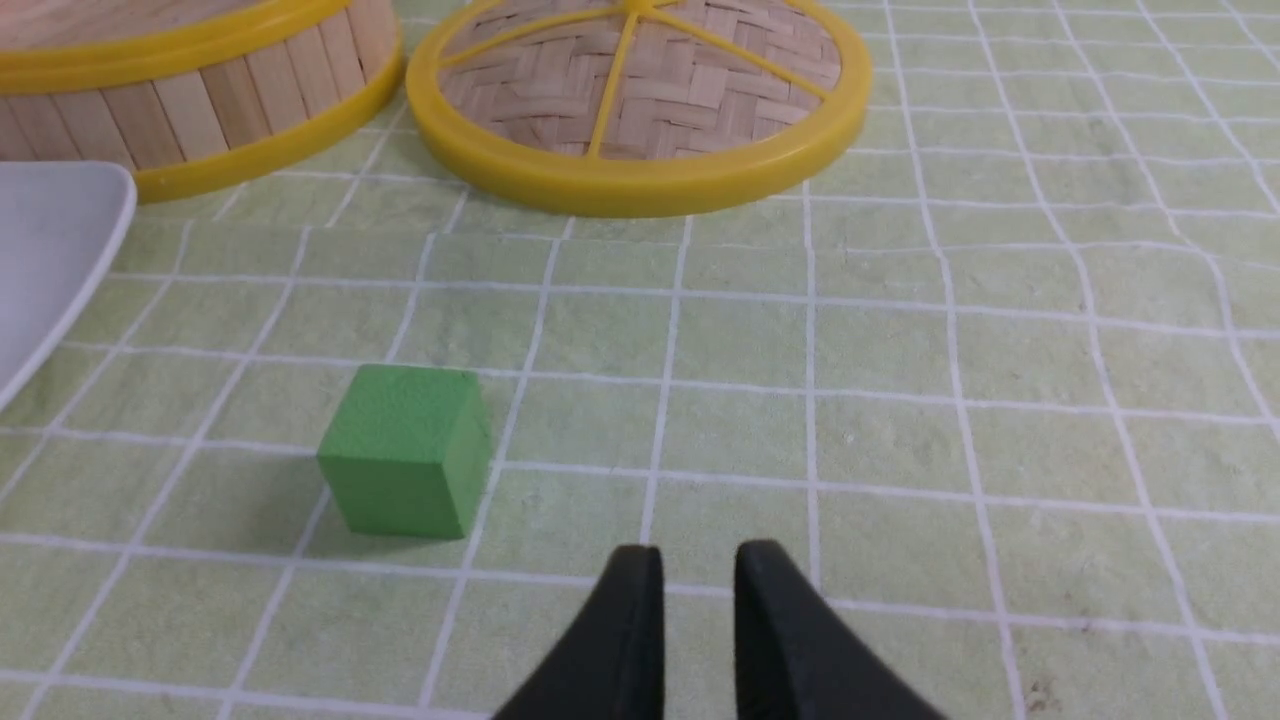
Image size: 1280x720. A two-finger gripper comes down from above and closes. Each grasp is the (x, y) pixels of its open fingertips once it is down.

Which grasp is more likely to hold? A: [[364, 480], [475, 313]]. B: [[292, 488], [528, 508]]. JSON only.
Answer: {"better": "B", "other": "finger_hits_object"}

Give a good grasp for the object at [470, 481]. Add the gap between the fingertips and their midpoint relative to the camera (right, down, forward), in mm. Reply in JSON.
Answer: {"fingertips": [[283, 567], [548, 410]], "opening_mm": 86, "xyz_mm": [-67, 31, 260]}

